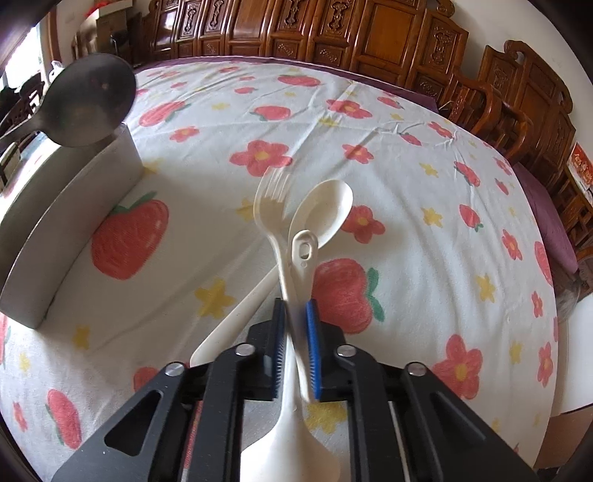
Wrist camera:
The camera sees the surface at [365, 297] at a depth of 13.8 cm.
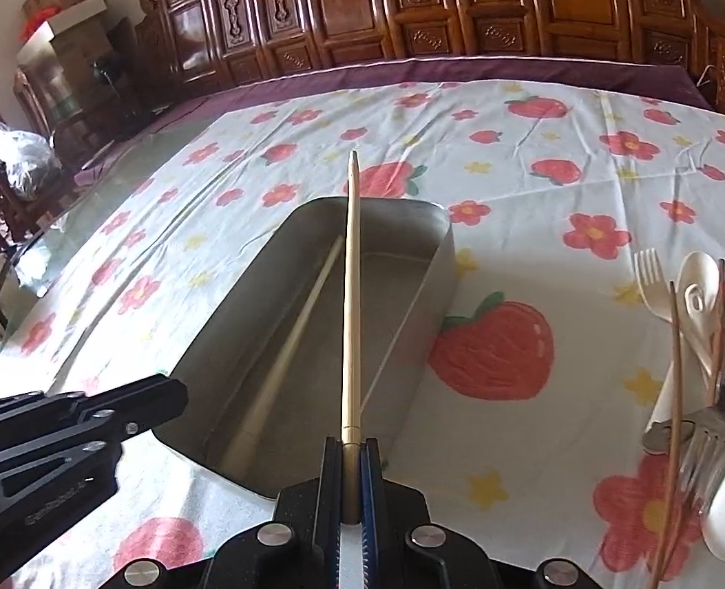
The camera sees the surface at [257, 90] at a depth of 129.4 cm.
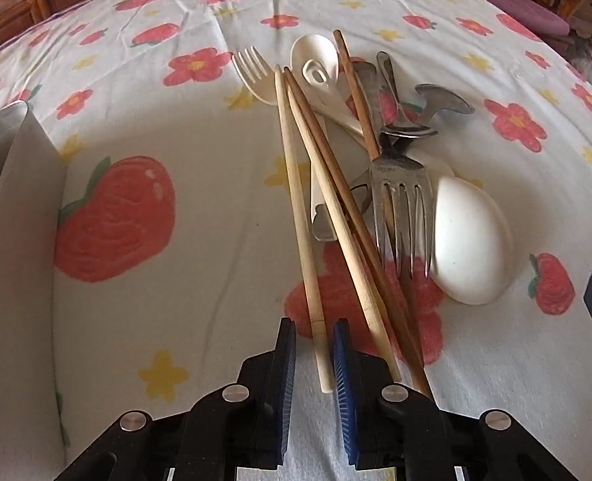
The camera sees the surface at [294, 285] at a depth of 14.0 cm.
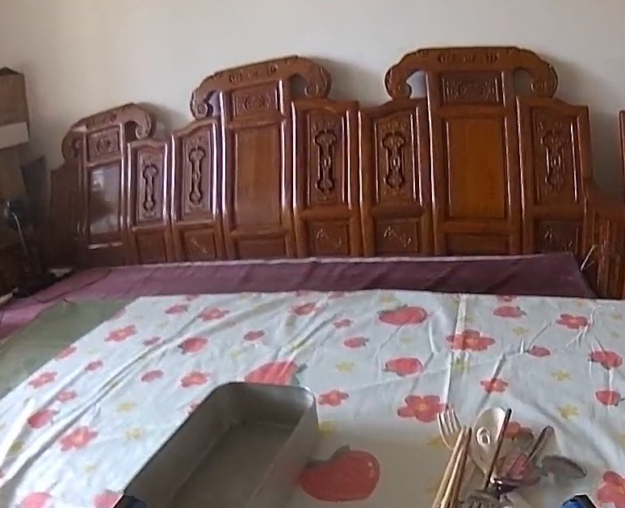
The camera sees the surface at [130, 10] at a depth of 176.5 cm.
